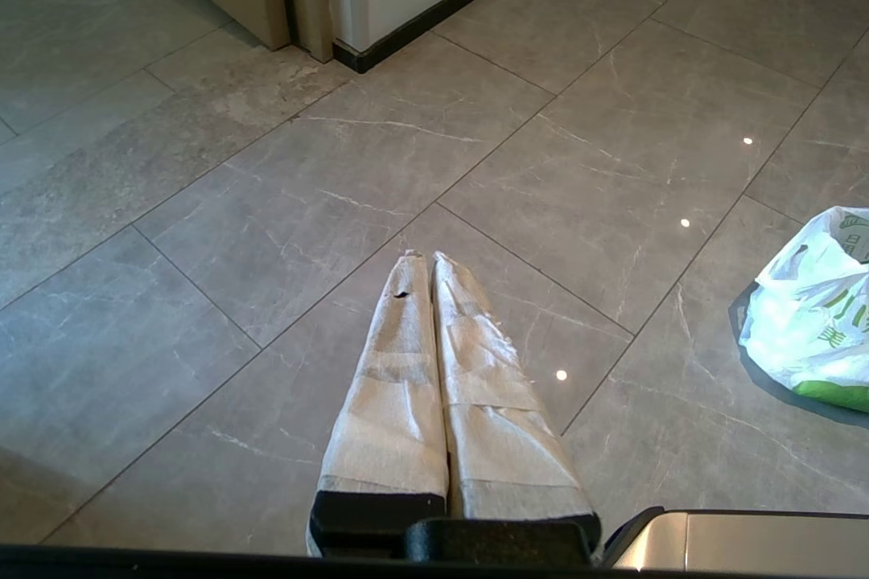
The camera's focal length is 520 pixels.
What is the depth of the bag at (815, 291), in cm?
72.6
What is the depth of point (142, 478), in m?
0.71
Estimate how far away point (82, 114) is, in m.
1.12
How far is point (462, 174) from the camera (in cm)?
100.9
